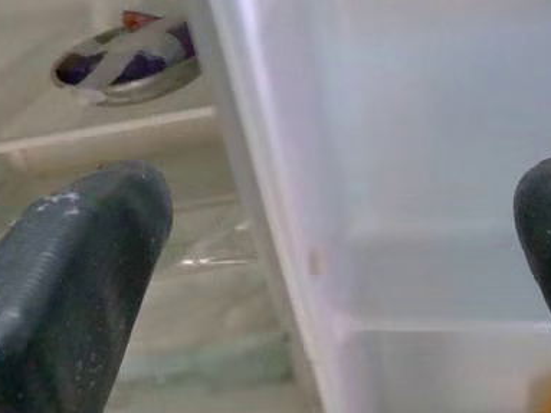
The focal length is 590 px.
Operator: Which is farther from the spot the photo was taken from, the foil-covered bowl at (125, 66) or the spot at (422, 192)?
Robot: the foil-covered bowl at (125, 66)
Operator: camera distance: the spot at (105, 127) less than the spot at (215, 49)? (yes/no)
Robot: no
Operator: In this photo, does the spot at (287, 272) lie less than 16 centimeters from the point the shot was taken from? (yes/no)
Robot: no
